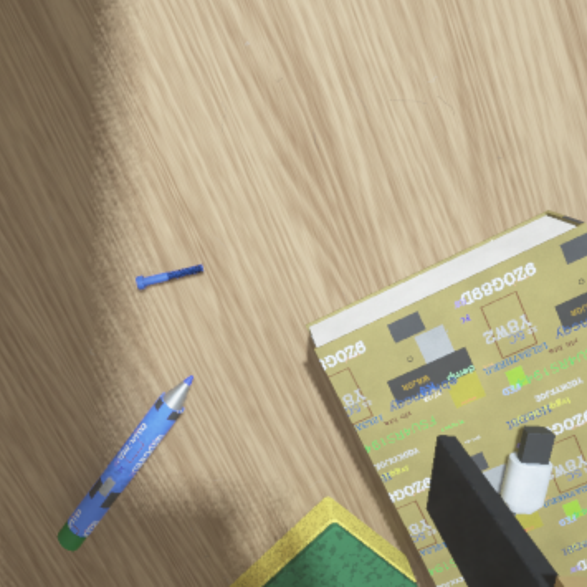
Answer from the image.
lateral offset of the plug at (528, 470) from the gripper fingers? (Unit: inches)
6.6 in to the right

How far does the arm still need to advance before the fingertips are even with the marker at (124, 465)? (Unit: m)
about 0.201 m

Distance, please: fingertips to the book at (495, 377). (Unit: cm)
about 24.2 cm

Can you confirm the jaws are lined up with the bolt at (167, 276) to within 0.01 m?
no

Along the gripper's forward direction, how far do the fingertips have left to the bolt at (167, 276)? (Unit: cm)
about 21.0 cm

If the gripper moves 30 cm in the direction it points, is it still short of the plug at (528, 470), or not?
no

